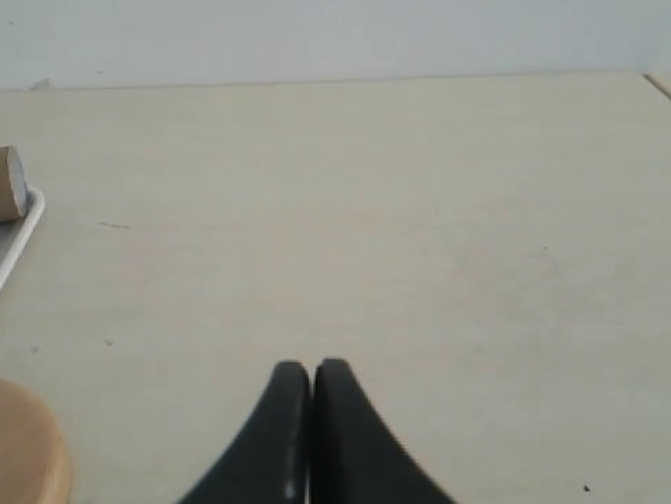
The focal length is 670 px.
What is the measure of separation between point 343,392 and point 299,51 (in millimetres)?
571

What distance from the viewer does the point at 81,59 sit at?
0.625 metres

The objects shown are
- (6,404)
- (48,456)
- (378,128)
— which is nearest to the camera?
(48,456)

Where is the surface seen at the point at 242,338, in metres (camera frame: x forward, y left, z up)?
(0.370, 0.051, -0.047)

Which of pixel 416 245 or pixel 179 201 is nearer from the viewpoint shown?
pixel 416 245

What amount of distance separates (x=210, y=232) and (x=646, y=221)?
293 mm

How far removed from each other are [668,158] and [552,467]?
32.6 cm

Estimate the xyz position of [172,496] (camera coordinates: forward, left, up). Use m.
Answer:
(0.293, 0.070, -0.104)

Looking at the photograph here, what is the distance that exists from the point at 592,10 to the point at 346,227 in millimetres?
353

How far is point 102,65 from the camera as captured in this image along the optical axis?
63.0 cm

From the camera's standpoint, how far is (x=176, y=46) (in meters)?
0.622

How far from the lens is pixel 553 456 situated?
31.0 centimetres

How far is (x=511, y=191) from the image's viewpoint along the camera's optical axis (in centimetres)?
49.3

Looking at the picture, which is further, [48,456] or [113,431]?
[113,431]

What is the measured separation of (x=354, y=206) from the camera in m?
0.477

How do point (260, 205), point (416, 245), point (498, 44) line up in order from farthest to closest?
point (498, 44) → point (260, 205) → point (416, 245)

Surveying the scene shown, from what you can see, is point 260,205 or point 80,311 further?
point 260,205

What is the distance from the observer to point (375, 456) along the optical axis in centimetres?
8.5

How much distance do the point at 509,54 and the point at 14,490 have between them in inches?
21.95

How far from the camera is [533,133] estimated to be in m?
0.568

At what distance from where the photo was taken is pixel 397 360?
35.7cm

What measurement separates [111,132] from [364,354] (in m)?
0.335

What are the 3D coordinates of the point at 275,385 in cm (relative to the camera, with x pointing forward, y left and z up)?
(10.6, 0.9, -2.1)
